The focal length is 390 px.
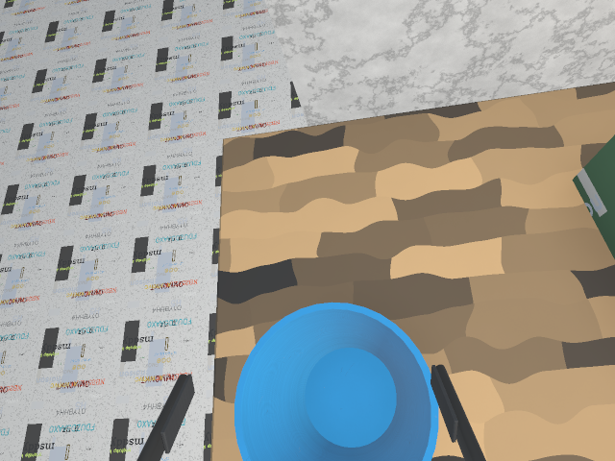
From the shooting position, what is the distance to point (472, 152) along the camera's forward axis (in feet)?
0.876

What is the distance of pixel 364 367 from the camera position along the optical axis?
230 millimetres

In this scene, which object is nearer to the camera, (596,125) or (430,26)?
(596,125)

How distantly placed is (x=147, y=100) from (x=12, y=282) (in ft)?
2.306

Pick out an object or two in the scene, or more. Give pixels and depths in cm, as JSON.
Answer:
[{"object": "cup", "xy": [335, 391], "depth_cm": 22.9}]

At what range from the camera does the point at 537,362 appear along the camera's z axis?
0.705 ft

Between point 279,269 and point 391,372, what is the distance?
99mm

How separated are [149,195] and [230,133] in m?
0.314

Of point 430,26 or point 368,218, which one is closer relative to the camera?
point 368,218

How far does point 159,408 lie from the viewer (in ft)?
3.245

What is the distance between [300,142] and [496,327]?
18.8 cm

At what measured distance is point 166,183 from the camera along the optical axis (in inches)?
48.04

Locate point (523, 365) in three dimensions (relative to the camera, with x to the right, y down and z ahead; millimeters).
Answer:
(125, 78, 216)

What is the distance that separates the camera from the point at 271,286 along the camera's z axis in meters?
0.264

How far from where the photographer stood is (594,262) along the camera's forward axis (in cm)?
22.6

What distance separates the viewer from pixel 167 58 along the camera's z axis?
1.407m

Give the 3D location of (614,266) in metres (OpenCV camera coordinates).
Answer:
(0.186, 0.022, 0.223)
